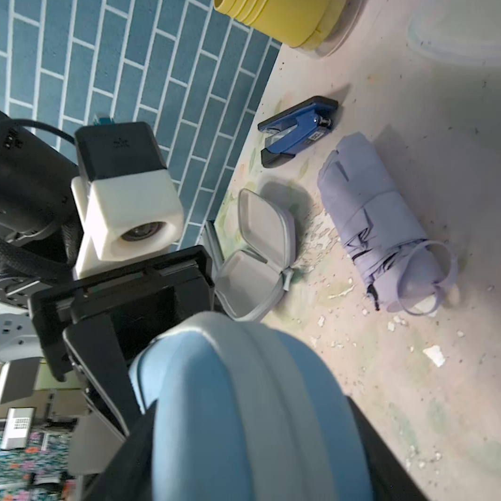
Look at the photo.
[request] Teleop here, how wide is the stapler so I can set the jaws?
a) 25mm b) 52mm c) 12mm d) 110mm
[reply] b)
[request] What's the depth to the stapler?
a) 412mm b) 280mm c) 606mm d) 191mm
[reply] a)
